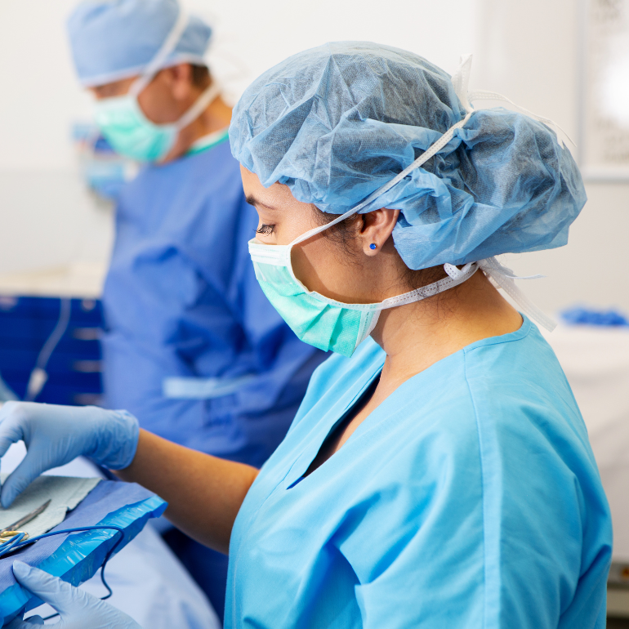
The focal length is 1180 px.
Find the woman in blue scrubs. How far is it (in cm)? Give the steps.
Location: (408, 399)
Edge pixels: (351, 625), (417, 60)
Apparent span = sqrt((417 - 351)^2 + (625 - 60)^2) = 569 px
True span ≈ 51.6 cm
Distance from the camera = focal length * true span / apparent span = 1180 * 51.6 / 569 = 107.0 cm
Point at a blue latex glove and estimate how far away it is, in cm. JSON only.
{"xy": [49, 443], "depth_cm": 122.9}
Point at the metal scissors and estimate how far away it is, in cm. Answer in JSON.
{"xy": [11, 528], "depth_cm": 109.8}
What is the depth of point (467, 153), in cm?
108.1
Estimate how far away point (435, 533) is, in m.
0.953
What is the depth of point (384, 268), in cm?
111.8
